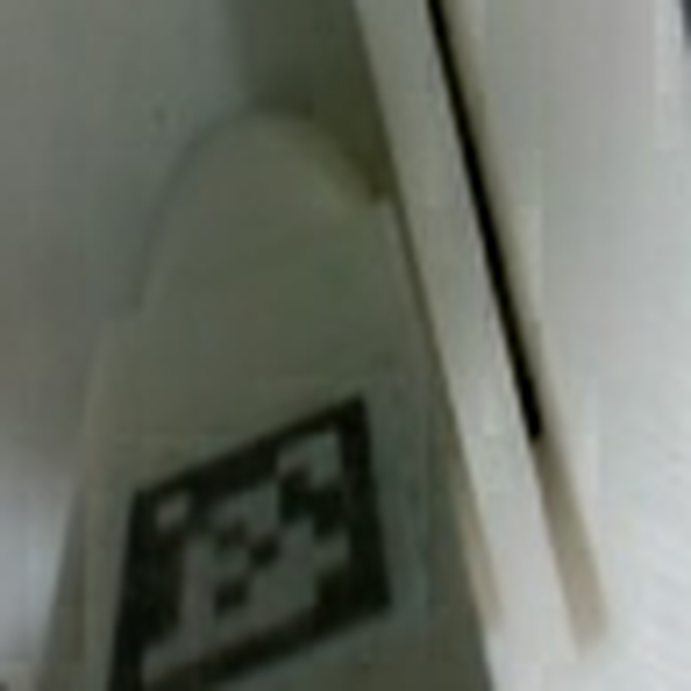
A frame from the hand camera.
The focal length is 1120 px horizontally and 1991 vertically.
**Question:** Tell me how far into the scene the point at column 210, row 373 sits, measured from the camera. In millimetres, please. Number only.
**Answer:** 100

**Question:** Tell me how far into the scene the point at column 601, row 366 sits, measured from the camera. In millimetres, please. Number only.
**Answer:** 117

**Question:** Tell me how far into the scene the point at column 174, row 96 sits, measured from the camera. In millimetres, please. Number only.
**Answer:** 132

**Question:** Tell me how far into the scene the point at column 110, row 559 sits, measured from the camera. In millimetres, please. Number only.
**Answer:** 79

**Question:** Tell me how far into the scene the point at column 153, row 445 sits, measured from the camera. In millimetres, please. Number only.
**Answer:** 94

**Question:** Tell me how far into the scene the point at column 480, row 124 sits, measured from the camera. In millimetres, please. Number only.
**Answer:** 111

